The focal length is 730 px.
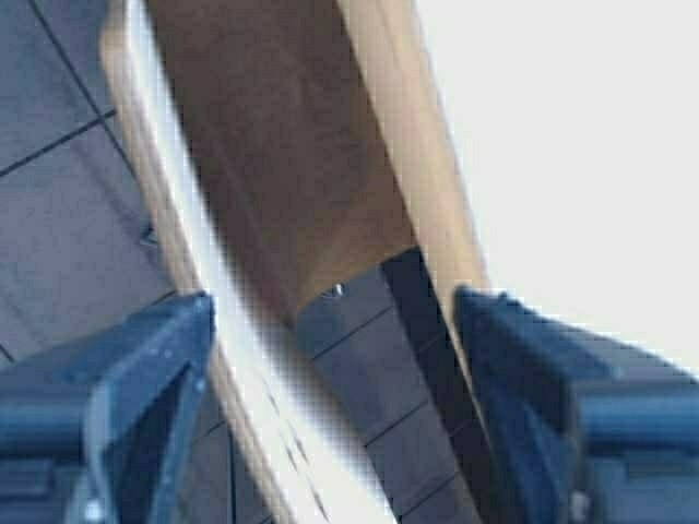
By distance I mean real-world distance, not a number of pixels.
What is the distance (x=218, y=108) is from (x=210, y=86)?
0.057 ft

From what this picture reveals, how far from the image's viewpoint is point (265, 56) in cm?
53.9

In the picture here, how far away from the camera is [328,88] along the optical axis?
0.575 meters

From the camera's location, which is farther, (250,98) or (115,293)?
(115,293)

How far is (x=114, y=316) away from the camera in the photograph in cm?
100.9

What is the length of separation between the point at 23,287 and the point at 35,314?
4.3cm

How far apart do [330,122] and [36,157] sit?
456 millimetres

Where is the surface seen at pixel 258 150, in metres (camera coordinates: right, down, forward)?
(-0.073, -0.106, 0.570)

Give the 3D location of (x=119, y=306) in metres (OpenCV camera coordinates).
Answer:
(-0.320, 0.030, 1.004)

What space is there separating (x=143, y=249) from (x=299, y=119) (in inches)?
18.98

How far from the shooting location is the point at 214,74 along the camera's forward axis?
1.719 ft

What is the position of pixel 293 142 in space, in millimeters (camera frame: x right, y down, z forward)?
(-46, -113, 579)

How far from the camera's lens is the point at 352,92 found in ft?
1.926

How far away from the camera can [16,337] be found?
0.954m

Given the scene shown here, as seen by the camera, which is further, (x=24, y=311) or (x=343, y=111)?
(x=24, y=311)

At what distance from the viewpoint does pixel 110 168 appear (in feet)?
3.000

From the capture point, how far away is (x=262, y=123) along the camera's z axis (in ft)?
1.830

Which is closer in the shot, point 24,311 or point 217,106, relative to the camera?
point 217,106

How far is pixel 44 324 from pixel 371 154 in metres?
0.570

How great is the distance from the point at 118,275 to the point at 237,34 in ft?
1.779

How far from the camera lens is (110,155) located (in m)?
0.907
